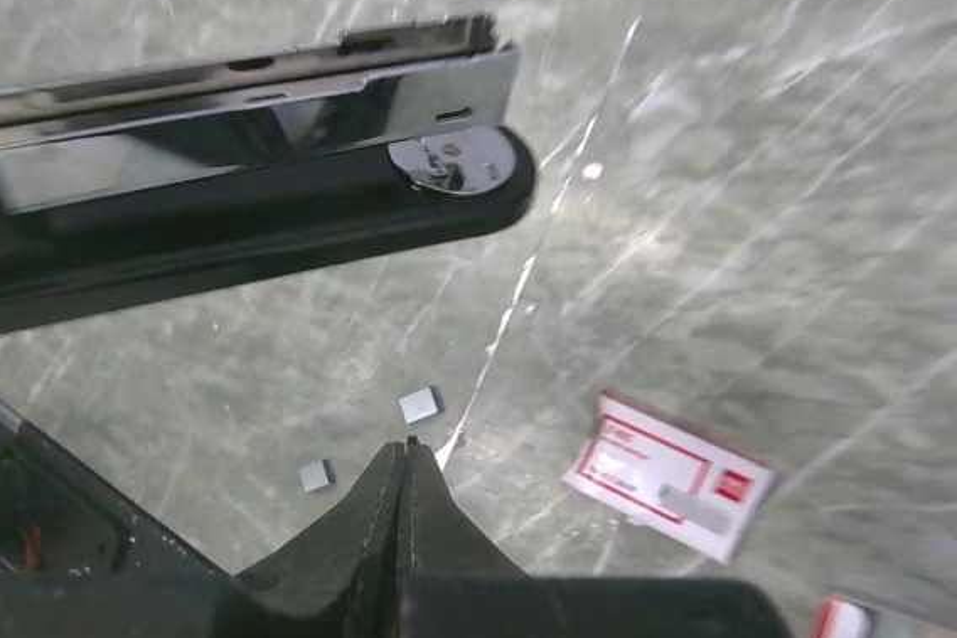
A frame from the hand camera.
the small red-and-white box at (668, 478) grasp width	3.9 cm.
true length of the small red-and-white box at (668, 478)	6.3 cm.
